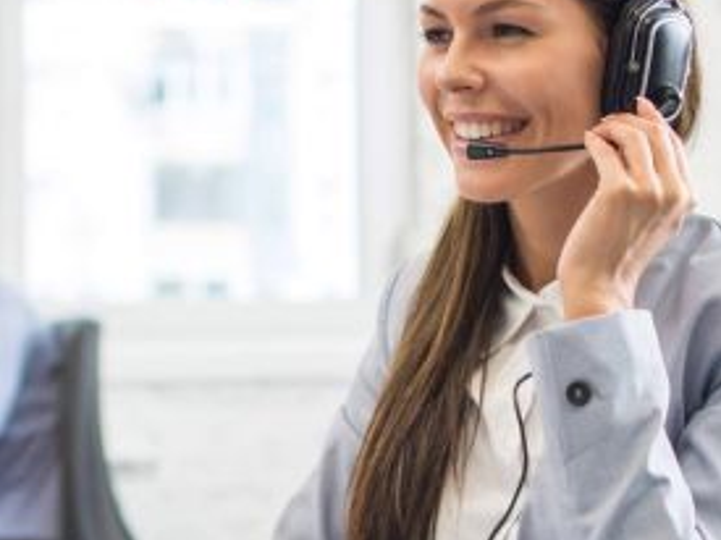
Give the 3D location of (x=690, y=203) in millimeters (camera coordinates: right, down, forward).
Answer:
(217, -44, 1293)

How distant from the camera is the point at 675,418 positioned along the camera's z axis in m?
1.31

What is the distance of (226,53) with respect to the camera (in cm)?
482

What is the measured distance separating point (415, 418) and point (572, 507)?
0.92 feet

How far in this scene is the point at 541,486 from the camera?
1.33m

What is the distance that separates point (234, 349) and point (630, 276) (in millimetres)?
3444

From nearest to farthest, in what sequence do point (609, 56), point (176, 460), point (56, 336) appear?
1. point (609, 56)
2. point (56, 336)
3. point (176, 460)

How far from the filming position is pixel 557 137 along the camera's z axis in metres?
1.41

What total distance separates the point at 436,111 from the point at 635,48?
0.56 feet

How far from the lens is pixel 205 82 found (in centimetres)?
480

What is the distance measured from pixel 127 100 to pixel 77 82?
0.13m

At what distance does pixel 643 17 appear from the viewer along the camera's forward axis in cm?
136

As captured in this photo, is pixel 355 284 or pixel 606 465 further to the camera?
pixel 355 284

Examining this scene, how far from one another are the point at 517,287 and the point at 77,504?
215cm

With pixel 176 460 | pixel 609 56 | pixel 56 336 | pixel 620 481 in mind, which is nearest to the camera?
pixel 620 481

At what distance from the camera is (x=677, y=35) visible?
137 cm

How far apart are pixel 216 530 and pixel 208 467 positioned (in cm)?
15

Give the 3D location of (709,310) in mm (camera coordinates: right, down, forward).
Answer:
(232, 27, 1308)

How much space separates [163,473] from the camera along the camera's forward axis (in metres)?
4.61

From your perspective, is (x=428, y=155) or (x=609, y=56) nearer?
(x=609, y=56)

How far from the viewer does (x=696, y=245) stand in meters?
1.36

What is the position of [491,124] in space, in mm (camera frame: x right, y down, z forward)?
(94, -105, 1410)
